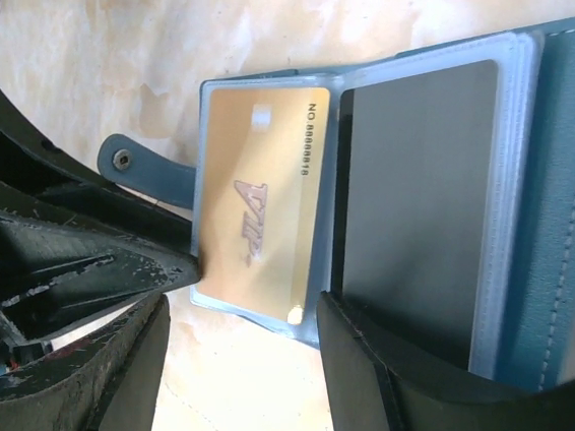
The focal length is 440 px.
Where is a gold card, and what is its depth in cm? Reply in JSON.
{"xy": [266, 121], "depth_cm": 16.4}
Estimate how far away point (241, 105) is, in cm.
17.2
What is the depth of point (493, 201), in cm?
10.3
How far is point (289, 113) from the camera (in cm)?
15.7
